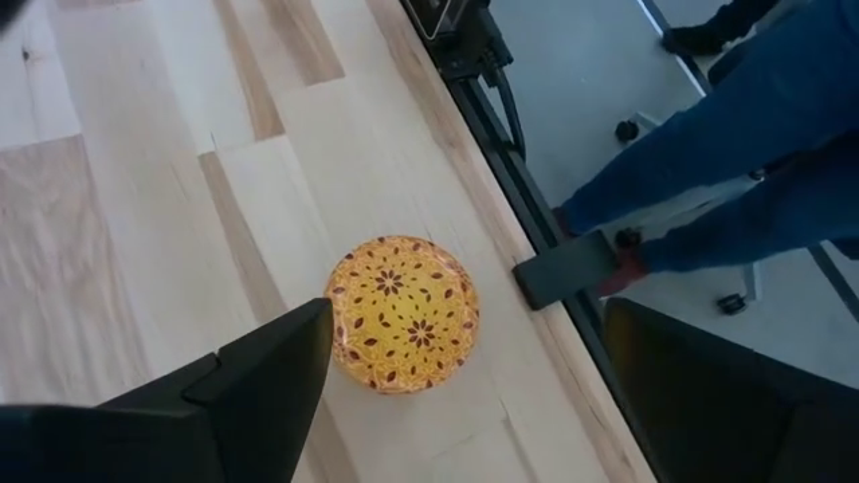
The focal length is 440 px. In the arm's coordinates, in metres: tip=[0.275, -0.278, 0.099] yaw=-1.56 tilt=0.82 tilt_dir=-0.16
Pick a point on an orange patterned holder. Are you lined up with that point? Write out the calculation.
Orange patterned holder: pixel (401, 313)
Spot straight below the gripper: (429, 368)
Offset right in the image ≈ -0.012 m
Offset up in the image ≈ 0.019 m
Image right, in the arm's axes = (cos(yaw), sin(yaw)) = (cos(-1.56), sin(-1.56)) = (0.011, -1.000)
Image up, in the arm's axes = (-sin(yaw), cos(yaw)) = (1.000, 0.011)
Move = offset right × image right + offset up × image up = -0.012 × (0.011, -1.000) + 0.019 × (1.000, 0.011) = (0.019, 0.012) m
Target = tip + move = (0.275, -0.278) + (0.019, 0.012) = (0.294, -0.266) m
Length of the move = √(0.019² + 0.012²) = 0.022 m
Lined up (within 0.02 m)? 0.022 ≥ 0.02, so no
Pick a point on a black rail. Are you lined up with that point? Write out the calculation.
Black rail: pixel (538, 230)
Spot straight below the gripper: (429, 368)
Offset right in the image ≈ 0.068 m
Offset up in the image ≈ 0.085 m
Image right, in the arm's axes = (cos(yaw), sin(yaw)) = (cos(-1.56), sin(-1.56)) = (0.011, -1.000)
Image up, in the arm's axes = (-sin(yaw), cos(yaw)) = (1.000, 0.011)
Move = offset right × image right + offset up × image up = 0.068 × (0.011, -1.000) + 0.085 × (1.000, 0.011) = (0.086, -0.067) m
Target = tip + move = (0.275, -0.278) + (0.086, -0.067) = (0.361, -0.345) m
Length of the move = √(0.086² + (-0.067)²) = 0.109 m
Lined up (within 0.02 m)? 0.109 ≥ 0.02, so no
